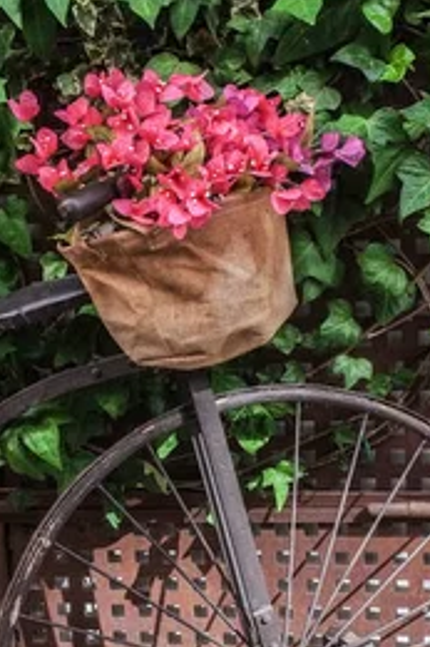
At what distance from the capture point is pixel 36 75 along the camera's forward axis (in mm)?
3324

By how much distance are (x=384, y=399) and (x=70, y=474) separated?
0.62 meters

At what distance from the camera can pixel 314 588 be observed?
3.38 metres

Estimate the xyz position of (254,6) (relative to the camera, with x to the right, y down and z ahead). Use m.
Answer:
(0.07, -0.58, 3.20)

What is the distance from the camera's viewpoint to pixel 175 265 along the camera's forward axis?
9.22 feet

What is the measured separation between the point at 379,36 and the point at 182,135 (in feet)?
1.71

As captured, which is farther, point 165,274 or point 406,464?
point 406,464

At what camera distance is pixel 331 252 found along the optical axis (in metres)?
3.22

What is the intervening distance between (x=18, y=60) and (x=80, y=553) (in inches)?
38.6

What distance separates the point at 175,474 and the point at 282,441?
8.7 inches

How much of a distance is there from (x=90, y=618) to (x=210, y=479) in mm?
598

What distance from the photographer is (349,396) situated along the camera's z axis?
3.08m

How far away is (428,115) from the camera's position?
3103 millimetres

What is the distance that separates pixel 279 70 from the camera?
10.5 ft

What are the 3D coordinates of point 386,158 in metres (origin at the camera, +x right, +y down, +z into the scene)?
(0.31, -0.30, 3.13)

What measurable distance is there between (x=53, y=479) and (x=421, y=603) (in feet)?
2.52

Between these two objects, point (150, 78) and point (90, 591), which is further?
point (90, 591)

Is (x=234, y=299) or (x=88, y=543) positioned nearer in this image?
(x=234, y=299)

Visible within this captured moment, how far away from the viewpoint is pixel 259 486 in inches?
131

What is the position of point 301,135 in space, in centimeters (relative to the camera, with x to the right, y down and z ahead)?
(15, -32, 294)

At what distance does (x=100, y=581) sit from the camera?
3440 mm
